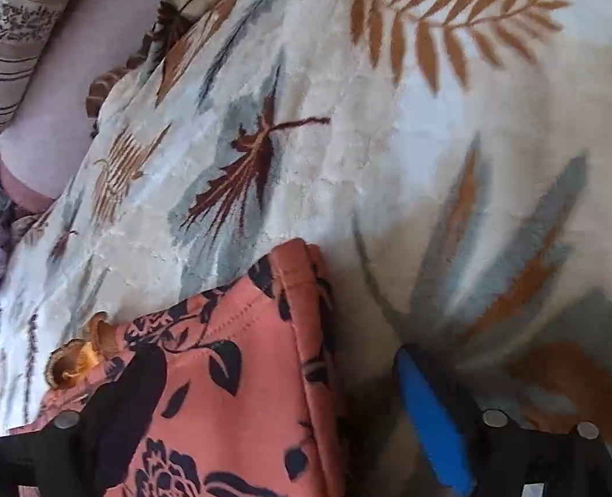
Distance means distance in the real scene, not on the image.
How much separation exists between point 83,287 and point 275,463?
1.050 feet

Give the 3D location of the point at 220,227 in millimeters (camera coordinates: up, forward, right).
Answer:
(13, 214, -52)

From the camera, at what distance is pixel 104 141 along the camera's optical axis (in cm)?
42.9

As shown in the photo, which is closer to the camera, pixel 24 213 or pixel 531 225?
pixel 531 225

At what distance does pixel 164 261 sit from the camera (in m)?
0.244

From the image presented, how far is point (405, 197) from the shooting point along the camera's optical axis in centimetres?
14.1

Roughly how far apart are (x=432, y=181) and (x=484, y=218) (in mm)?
29

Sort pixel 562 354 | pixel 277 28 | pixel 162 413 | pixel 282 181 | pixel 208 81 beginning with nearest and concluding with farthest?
pixel 562 354 < pixel 162 413 < pixel 282 181 < pixel 277 28 < pixel 208 81

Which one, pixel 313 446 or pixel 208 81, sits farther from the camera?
pixel 208 81

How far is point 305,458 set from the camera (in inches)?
3.85

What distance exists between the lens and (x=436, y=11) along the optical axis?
16.2 centimetres

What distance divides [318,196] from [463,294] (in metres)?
0.085

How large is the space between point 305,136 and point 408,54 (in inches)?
2.90

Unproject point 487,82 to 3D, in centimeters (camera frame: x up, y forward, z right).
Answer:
(7.3, 13.0, 8.2)

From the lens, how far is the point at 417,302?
12.4cm

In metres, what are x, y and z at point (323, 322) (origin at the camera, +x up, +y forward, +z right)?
(-0.025, 0.119, 0.006)

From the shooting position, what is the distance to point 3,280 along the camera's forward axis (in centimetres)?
58.4

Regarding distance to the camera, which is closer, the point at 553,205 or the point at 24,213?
the point at 553,205

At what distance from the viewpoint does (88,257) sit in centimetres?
33.5

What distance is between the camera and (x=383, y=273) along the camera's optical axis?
0.136 meters

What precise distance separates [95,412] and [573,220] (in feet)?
0.510

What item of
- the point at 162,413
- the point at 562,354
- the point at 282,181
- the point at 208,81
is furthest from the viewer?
the point at 208,81

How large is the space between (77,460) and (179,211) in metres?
0.213
